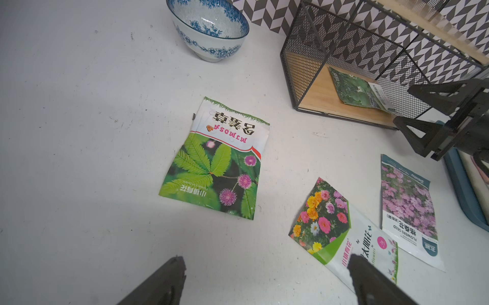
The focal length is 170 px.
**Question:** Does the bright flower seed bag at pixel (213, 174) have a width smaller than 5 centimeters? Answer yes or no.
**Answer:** No

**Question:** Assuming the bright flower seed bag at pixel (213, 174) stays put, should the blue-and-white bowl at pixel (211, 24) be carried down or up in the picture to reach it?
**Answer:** down

